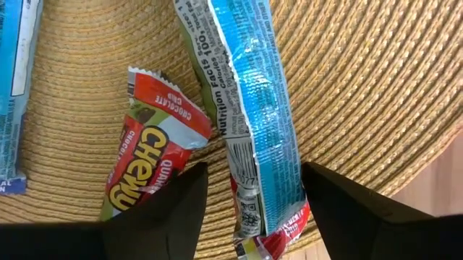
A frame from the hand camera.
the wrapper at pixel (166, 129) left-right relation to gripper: left
